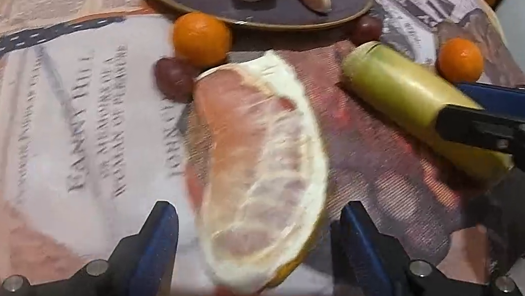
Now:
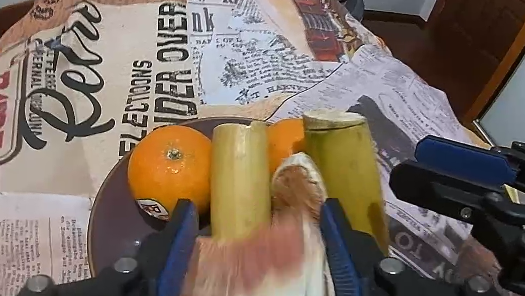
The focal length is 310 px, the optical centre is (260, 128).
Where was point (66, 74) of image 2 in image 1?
out of view
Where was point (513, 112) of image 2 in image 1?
[512, 22]
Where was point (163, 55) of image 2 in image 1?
out of view
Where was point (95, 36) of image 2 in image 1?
out of view
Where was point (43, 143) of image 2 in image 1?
out of view
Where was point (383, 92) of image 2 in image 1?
out of view
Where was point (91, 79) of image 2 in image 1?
out of view
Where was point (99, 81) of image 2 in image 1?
out of view
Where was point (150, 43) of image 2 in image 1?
out of view
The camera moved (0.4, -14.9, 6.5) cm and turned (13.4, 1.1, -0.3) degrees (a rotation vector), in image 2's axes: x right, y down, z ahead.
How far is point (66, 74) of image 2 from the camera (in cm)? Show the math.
In image 1: out of view, so can't triangulate
Depth ≈ 30.6 cm
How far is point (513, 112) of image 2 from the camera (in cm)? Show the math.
In image 1: (512, 22)
Lens distortion: too large to triangulate
Depth ≈ 99.1 cm
